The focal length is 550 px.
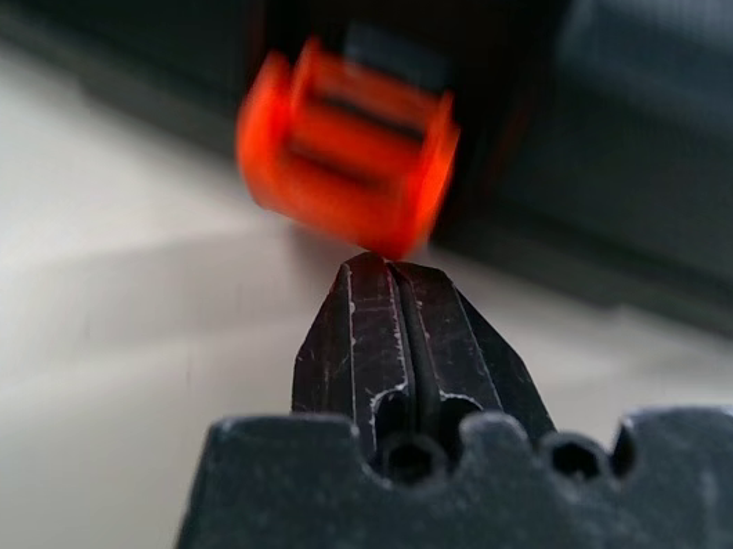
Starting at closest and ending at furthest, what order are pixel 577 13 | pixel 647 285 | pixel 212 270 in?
pixel 577 13
pixel 647 285
pixel 212 270

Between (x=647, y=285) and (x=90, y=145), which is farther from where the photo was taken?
(x=90, y=145)

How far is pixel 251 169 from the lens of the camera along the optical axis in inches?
2.98

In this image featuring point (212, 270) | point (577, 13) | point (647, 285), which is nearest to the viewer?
point (577, 13)

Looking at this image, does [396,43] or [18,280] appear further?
[18,280]

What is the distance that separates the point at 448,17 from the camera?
69 millimetres

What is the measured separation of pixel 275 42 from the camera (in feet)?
0.246

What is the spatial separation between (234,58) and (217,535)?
0.061 m

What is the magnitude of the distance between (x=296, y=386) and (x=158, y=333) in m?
0.048

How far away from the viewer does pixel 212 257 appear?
111 millimetres

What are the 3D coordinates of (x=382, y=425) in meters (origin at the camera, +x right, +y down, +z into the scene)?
(0.002, 0.016, 0.061)

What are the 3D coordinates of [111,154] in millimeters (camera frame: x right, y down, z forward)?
(-54, -26, 115)

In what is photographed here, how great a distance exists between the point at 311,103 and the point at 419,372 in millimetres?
38

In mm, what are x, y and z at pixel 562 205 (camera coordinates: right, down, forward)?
(28, -10, 81)

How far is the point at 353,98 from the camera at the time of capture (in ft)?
0.243

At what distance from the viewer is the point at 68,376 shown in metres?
0.098

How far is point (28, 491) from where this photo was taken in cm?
8.9

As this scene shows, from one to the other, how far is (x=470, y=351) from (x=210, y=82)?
0.176 ft

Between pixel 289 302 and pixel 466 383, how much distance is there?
2.13 inches

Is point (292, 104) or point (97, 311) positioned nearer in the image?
point (292, 104)

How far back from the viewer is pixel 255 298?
0.109 meters

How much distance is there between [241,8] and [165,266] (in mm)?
55

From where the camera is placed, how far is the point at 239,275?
11.0cm
